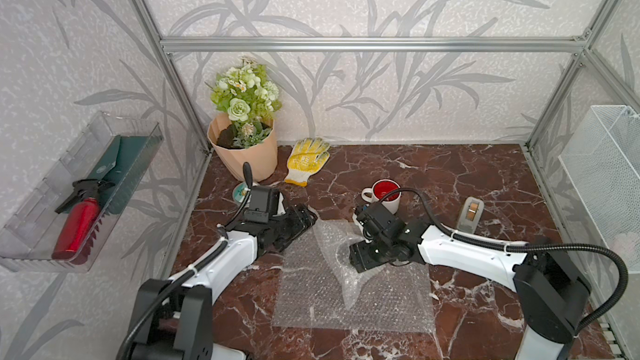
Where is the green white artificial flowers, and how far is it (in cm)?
(246, 92), 96.1 cm
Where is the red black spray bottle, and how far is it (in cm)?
(80, 213), 61.7 cm
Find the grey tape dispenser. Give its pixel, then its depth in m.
(471, 211), 0.995 m
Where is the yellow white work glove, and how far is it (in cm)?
(307, 156), 118.6 cm
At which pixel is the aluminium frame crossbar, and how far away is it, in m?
(169, 45), 0.951 m
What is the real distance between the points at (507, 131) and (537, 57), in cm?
29.0
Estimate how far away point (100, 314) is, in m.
0.771
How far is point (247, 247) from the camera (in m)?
0.599
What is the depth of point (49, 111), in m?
0.639
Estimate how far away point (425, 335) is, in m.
0.824
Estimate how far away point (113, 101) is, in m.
0.814
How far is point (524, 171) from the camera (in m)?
1.154
